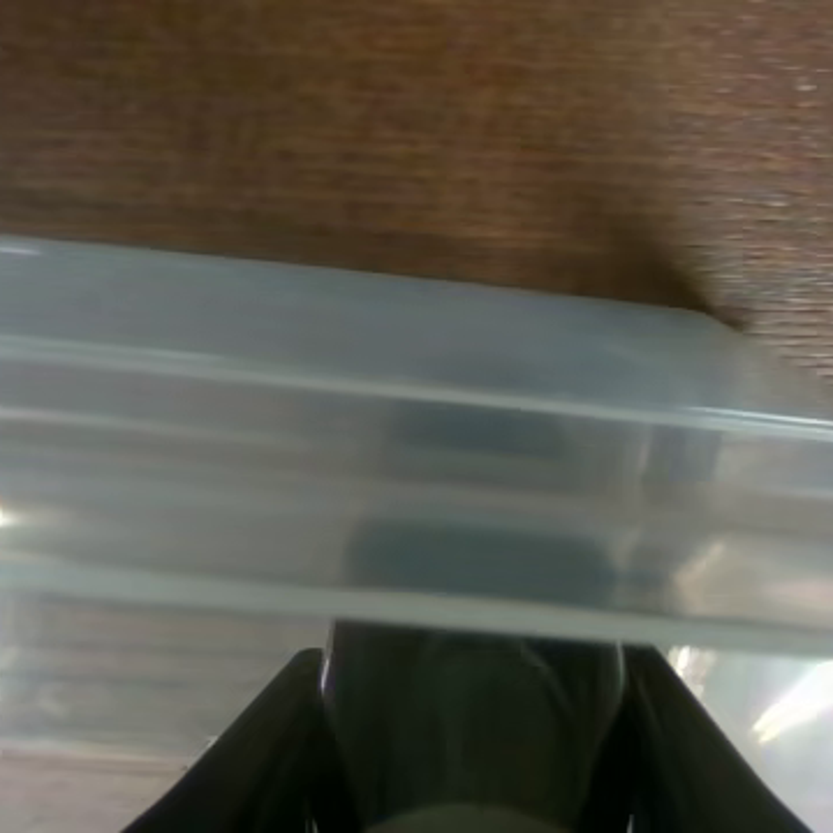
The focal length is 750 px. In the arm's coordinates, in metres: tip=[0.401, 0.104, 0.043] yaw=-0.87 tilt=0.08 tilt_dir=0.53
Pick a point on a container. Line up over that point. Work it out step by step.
Container: pixel (89, 461)
Going straight down, the gripper lands at: (437, 498)
Offset right in the picture ≈ -0.067 m
Offset up in the picture ≈ 0.008 m
Picture right, in the arm's axes = (cos(yaw), sin(yaw)) = (cos(-0.87), sin(-0.87)) = (0.645, -0.764)
Picture up, in the arm's axes = (-sin(yaw), cos(yaw)) = (0.764, 0.645)
Move = offset right × picture right + offset up × picture up = -0.067 × (0.645, -0.764) + 0.008 × (0.764, 0.645) = (-0.037, 0.056) m
New position = tip + move = (0.401, 0.104) + (-0.037, 0.056) = (0.364, 0.160) m
Length of the move = √((-0.037)² + 0.056²) = 0.067 m
Lined up to begin with (within 0.02 m)? 0.067 ≥ 0.02, so no
